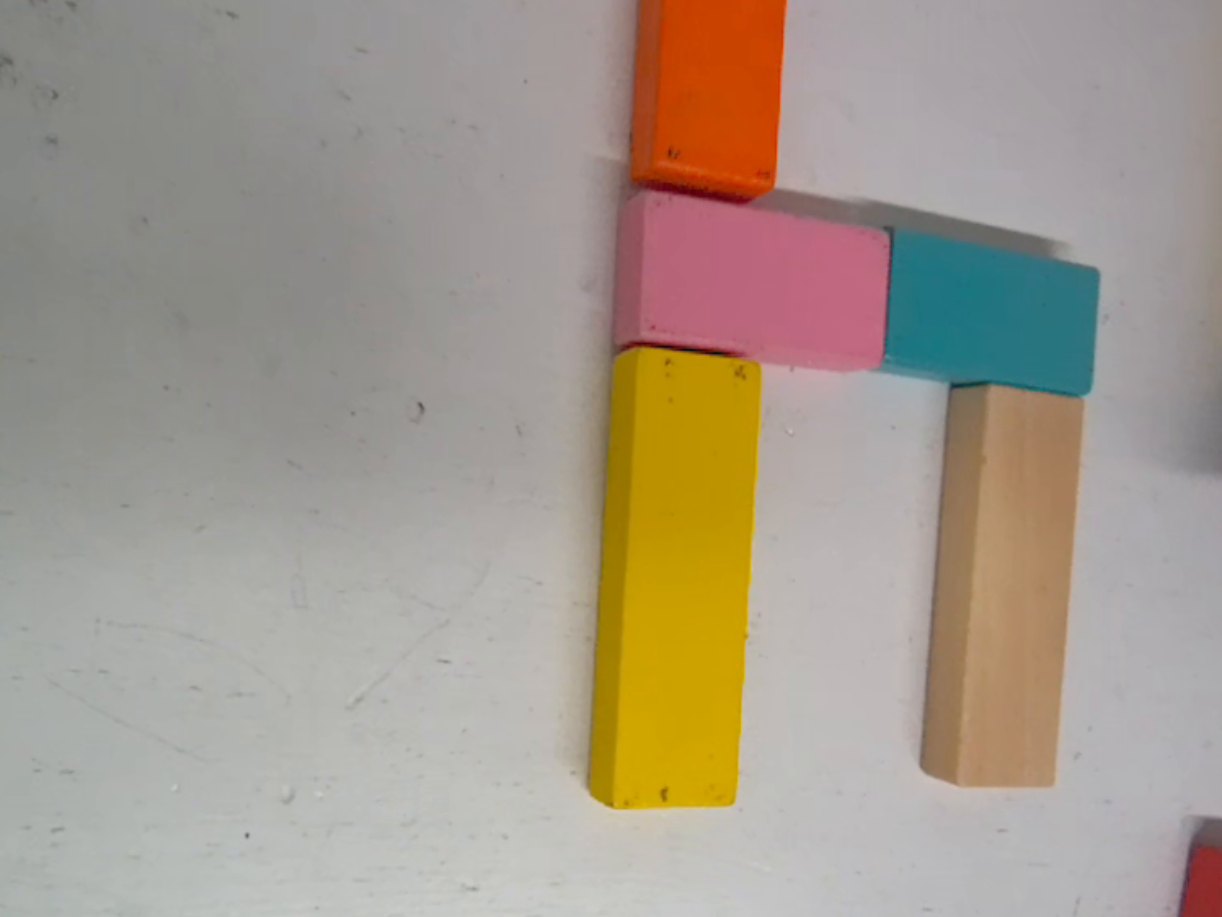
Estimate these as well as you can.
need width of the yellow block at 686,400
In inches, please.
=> The yellow block at 686,400: about 1.2 inches.
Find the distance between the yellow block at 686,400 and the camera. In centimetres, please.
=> It's 22.5 centimetres away.
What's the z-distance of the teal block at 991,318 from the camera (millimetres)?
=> That's 250 millimetres.
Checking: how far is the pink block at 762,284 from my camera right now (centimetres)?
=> About 22.9 centimetres from the camera.
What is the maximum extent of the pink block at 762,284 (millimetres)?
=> around 60 millimetres
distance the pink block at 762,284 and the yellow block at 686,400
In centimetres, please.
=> Just about 2.9 centimetres.
